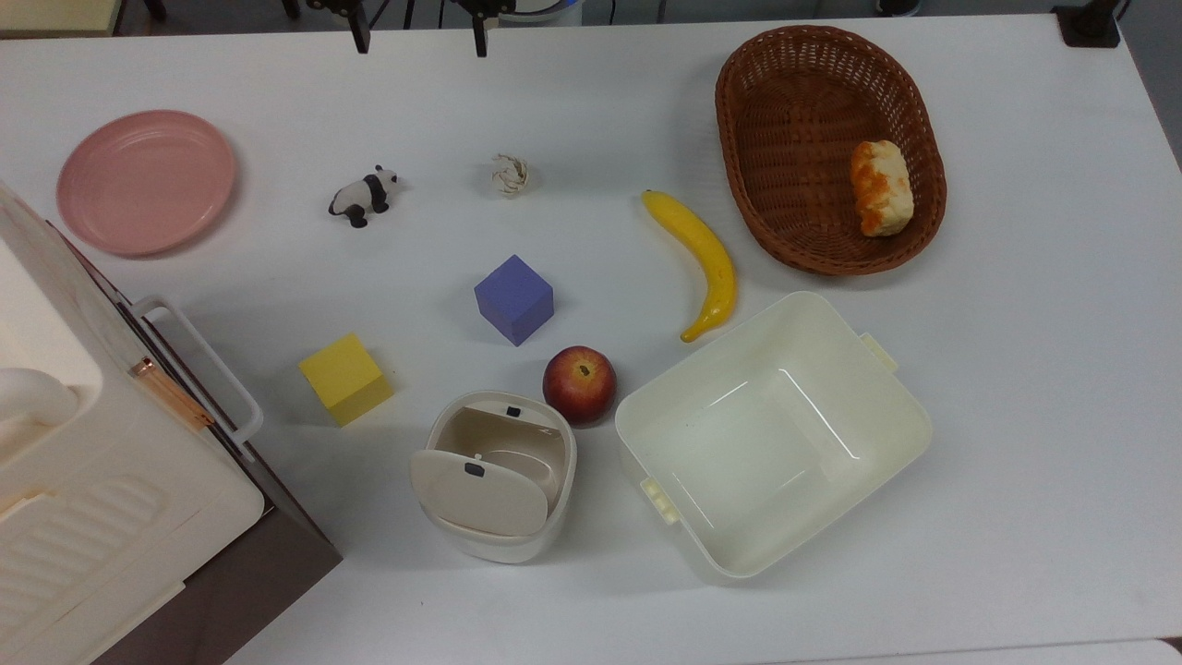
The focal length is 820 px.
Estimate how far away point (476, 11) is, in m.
0.601
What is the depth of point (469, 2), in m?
0.594
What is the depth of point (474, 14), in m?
0.603
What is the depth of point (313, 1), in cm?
59.7
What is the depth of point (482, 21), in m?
0.609
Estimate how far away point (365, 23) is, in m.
0.636
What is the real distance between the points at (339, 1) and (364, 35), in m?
0.037
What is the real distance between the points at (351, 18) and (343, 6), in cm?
1.2
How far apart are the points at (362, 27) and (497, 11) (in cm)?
10.9
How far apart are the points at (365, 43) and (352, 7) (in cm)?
3.9
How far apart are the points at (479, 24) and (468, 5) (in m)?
0.020
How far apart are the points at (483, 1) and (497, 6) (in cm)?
1.3
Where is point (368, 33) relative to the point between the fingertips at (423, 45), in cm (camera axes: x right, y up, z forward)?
-4.2, 0.8, -0.4
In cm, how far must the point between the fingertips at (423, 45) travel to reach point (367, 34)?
4.3
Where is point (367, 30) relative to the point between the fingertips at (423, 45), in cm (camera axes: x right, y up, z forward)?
-4.2, 0.9, -0.8
